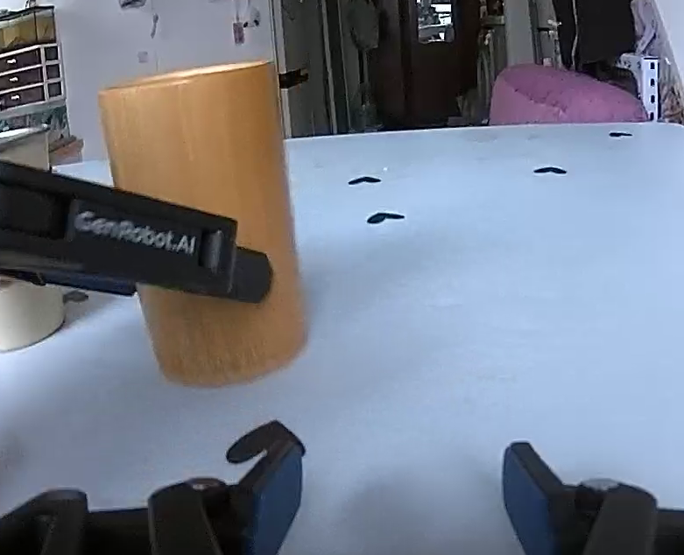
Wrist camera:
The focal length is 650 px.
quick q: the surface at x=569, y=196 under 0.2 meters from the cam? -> nope
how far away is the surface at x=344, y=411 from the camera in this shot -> ~0.23 meters
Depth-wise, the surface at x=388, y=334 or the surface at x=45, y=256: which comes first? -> the surface at x=45, y=256
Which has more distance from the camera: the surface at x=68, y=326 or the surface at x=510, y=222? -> the surface at x=510, y=222
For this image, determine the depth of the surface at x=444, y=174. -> ~0.55 meters
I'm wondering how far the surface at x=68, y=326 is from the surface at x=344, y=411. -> ~0.18 meters
